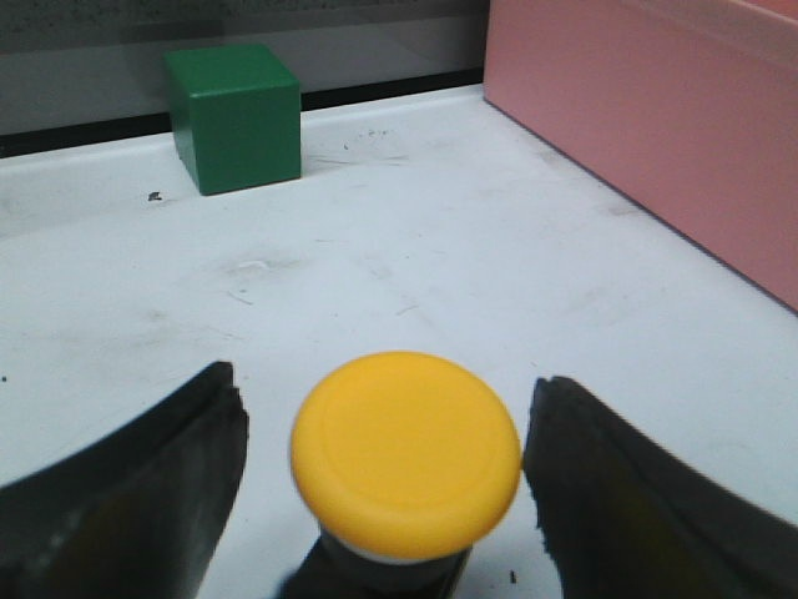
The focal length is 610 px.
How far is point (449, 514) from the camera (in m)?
0.089
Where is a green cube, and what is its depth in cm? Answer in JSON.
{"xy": [233, 96], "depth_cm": 26.0}
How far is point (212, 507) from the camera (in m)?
0.099
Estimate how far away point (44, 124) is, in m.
0.298
